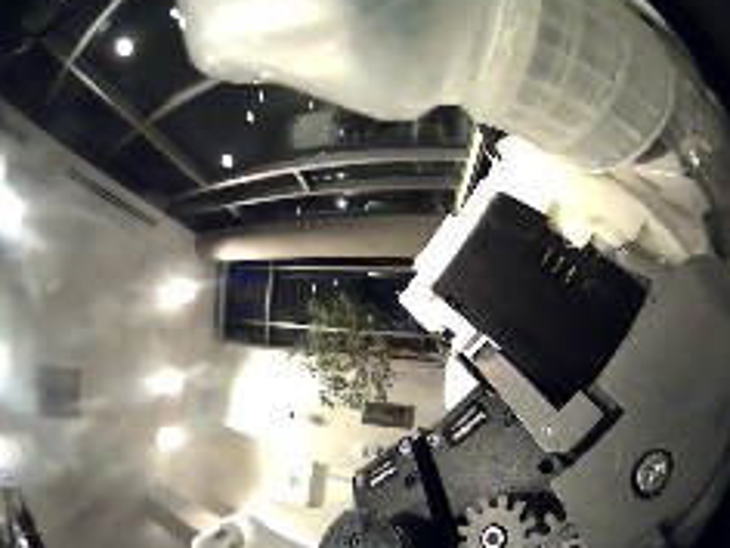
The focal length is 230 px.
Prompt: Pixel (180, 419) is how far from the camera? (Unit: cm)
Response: about 263.9 cm

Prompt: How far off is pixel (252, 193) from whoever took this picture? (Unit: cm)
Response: about 295.0 cm

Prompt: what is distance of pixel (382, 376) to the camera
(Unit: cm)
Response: about 228.7 cm

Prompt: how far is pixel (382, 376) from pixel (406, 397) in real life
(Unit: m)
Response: about 1.147 m

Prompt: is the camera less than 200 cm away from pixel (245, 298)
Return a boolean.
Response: false

